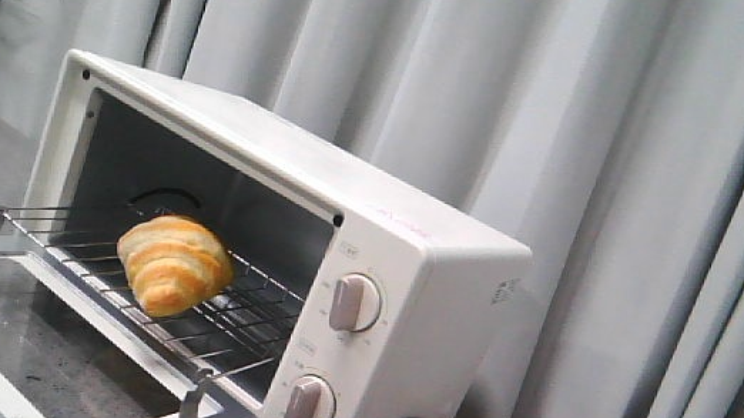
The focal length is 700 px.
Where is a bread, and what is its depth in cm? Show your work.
Pixel: (177, 264)
Endpoints: (128, 283), (218, 240)
Size in the image = √((218 − 128)² + (283 − 240)²) = 100 px
True size ≈ 7.1 cm
Distance = focal length × true size / size in the image = 700 × 7.1 / 100 = 49.7 cm
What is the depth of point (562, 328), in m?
0.681
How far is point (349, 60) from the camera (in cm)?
75.1
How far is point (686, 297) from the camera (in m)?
0.613
